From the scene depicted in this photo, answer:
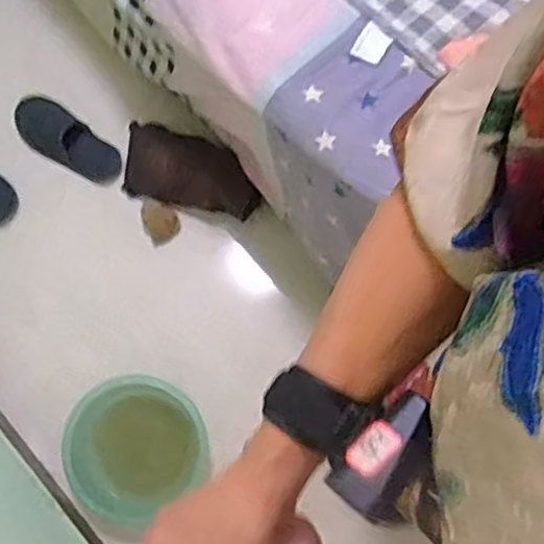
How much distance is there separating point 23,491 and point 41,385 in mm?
299

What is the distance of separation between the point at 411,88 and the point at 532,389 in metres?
0.758

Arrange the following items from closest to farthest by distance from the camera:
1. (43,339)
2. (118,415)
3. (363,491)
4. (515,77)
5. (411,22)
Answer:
(515,77), (363,491), (411,22), (118,415), (43,339)

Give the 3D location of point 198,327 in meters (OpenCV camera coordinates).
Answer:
(-0.167, 0.129, 1.488)

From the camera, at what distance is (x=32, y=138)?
4.905ft

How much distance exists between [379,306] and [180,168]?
1.134 m

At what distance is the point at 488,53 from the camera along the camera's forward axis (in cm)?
35.2

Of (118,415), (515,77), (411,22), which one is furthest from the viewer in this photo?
(118,415)

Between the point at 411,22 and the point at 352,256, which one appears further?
the point at 411,22

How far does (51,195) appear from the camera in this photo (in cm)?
149.0

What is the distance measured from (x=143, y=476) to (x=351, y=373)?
99.5 centimetres

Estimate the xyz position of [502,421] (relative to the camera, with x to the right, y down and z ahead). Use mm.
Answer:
(93, 62, 276)

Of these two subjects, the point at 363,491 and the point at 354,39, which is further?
the point at 354,39

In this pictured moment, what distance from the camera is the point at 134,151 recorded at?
4.817 ft

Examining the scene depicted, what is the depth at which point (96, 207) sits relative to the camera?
4.882 feet

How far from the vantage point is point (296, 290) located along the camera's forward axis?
1.489m

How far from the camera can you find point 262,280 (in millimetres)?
1490

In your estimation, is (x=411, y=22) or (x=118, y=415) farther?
(x=118, y=415)

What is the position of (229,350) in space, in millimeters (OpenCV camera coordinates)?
(-97, 181, 1487)

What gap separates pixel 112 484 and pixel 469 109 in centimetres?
109.0

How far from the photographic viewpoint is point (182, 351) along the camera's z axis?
4.849ft

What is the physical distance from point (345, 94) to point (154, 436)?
0.728 metres

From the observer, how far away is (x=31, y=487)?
3.861 feet
